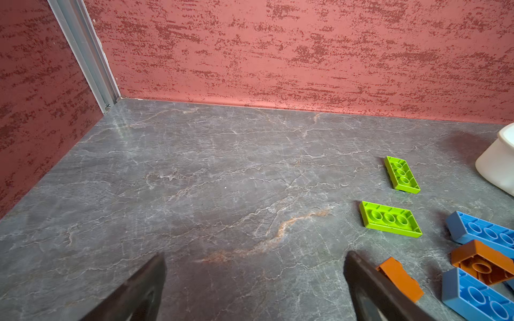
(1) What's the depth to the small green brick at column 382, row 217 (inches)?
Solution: About 9.2 inches.
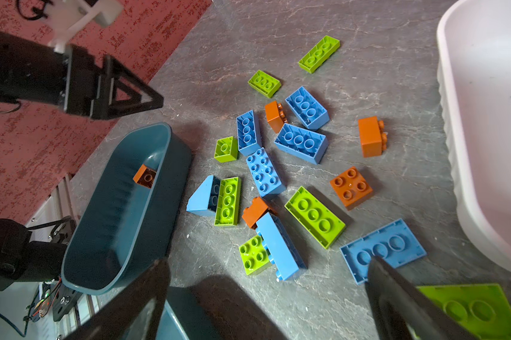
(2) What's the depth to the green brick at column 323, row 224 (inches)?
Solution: About 8.7 inches.
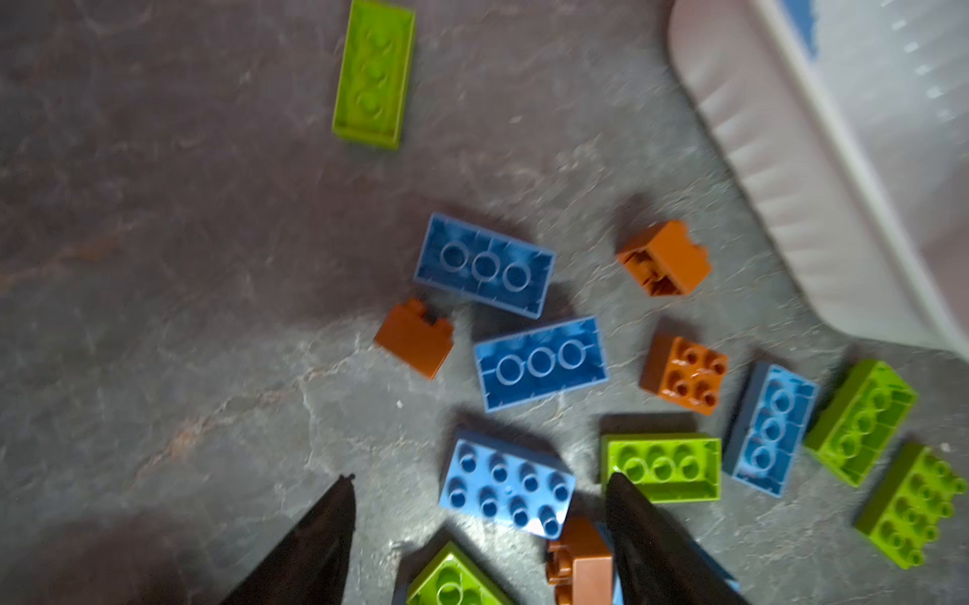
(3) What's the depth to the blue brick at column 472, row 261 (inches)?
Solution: About 6.7 inches.
